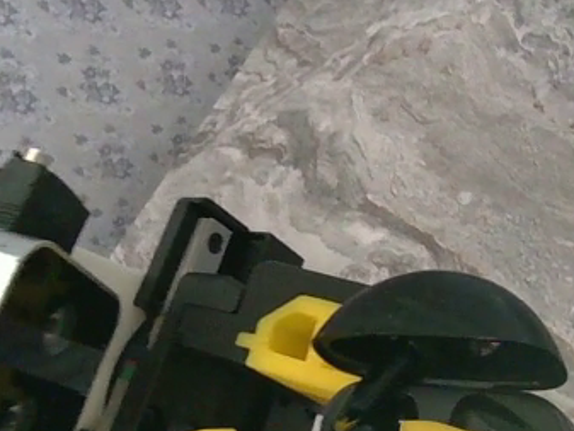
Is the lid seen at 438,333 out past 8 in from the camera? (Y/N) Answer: N.
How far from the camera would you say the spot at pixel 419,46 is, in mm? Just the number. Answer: 569
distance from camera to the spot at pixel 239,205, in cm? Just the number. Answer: 61.8
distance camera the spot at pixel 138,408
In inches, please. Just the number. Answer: 6.1
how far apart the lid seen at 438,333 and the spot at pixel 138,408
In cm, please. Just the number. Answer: 7.7
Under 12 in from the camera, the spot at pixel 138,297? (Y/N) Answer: Y.
